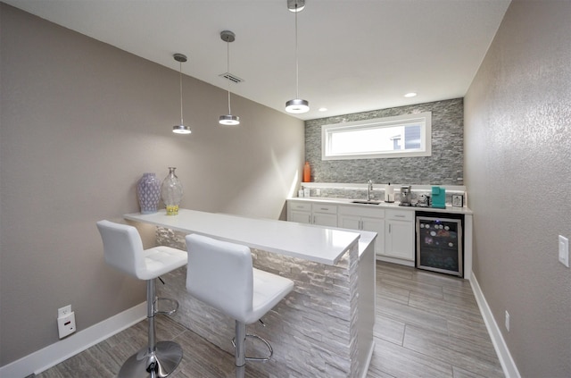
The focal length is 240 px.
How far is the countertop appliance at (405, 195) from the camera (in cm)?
376.0
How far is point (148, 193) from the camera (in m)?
2.283
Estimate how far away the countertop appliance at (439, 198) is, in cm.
338.1
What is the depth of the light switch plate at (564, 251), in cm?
100.4
